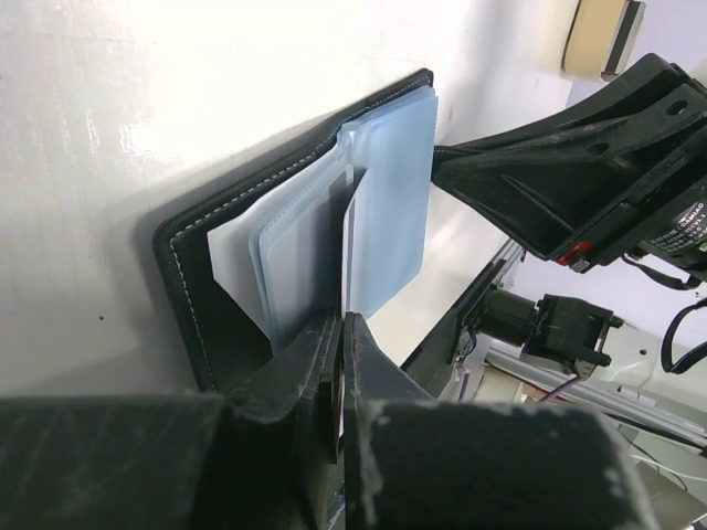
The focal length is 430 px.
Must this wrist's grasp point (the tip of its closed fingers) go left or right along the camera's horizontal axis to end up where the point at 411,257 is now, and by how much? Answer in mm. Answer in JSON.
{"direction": "right", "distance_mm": 32}

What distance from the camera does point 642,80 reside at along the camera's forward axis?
0.687ft

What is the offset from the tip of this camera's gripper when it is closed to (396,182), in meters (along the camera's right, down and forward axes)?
(0.021, -0.054, 0.038)

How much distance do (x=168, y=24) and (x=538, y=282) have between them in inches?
33.03

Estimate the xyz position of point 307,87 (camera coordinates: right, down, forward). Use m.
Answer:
(-0.016, -0.056, 0.134)

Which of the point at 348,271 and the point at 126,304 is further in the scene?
the point at 348,271

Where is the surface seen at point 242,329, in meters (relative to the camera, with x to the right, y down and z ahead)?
(-0.035, 0.018, 0.132)

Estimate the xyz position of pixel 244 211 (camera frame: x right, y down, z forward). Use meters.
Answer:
(-0.031, -0.016, 0.117)

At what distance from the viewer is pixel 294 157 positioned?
5.30 inches

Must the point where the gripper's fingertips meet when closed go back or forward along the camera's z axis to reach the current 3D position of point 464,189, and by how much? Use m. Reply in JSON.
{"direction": "forward", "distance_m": 0.087}

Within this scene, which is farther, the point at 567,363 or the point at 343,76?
the point at 567,363

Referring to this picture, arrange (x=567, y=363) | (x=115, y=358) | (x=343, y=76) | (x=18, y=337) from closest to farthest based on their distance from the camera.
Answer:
(x=18, y=337), (x=115, y=358), (x=343, y=76), (x=567, y=363)

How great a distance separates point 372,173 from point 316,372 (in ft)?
0.329

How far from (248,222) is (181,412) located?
89 millimetres

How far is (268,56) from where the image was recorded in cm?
11.6

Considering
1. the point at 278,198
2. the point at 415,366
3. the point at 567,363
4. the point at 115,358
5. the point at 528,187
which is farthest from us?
the point at 567,363

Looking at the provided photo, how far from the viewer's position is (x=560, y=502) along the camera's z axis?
0.097 ft

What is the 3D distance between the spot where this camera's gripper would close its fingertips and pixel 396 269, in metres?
0.070

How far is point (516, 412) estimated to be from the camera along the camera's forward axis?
3.4 cm

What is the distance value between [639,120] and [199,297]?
0.207 metres

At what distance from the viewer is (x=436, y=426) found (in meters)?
0.033

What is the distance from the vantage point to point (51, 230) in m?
0.083

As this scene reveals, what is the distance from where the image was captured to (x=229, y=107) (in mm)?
110

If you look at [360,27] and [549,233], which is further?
[549,233]

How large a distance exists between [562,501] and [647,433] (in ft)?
3.115

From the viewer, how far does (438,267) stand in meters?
0.336

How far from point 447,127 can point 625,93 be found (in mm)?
90
